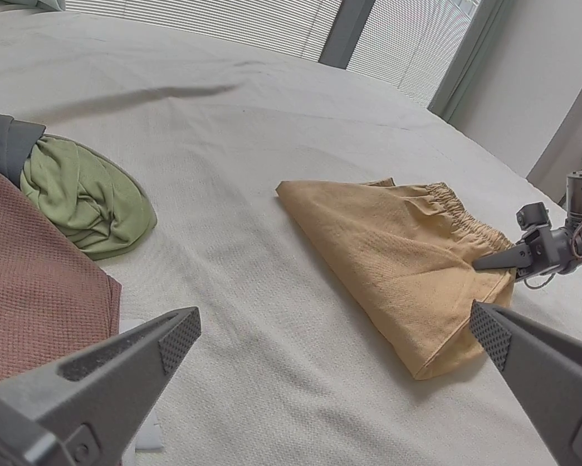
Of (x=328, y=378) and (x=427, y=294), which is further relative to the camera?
(x=427, y=294)

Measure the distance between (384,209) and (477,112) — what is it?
1969 millimetres

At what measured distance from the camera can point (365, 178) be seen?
0.468 m

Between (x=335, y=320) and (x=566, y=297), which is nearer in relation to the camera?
(x=335, y=320)

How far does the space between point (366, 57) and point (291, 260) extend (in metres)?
1.507

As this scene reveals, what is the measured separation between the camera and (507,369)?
0.231 feet

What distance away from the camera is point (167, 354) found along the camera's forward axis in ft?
0.272

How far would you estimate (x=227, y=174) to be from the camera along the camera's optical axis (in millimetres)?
355

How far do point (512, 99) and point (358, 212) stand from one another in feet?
6.496

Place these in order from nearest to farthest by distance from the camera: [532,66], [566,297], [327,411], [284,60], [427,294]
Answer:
[327,411] < [427,294] < [566,297] < [284,60] < [532,66]

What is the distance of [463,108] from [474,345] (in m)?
2.103

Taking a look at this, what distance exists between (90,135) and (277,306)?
0.995 feet

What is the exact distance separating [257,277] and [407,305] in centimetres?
13.6

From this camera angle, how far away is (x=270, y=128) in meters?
0.487

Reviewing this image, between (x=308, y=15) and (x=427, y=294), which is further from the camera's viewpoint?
(x=308, y=15)

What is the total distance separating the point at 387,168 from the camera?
1.737 feet

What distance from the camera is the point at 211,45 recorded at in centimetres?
81.8

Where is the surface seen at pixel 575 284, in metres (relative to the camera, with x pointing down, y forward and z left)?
(0.140, 0.428, -0.562)

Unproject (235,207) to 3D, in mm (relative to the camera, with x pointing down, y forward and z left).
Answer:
(-27, 320, 61)

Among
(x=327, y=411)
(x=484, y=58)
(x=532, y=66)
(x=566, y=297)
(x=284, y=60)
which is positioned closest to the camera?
(x=327, y=411)

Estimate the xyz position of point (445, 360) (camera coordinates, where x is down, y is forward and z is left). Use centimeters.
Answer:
(11.9, 23.1, -13.1)

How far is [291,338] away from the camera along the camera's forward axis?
0.239m

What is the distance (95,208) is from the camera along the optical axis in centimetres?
22.3
